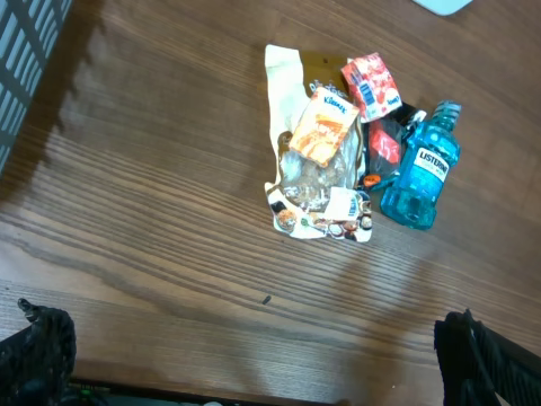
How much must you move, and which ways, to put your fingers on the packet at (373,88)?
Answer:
Right: 131 millimeters, up: 7 millimeters and forward: 360 millimeters.
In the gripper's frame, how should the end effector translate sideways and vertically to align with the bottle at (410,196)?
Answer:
Right: 194 millimeters and down: 125 millimeters.
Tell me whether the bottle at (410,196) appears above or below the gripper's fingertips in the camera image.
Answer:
Above.
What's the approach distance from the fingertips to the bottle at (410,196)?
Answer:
About 352 millimeters.
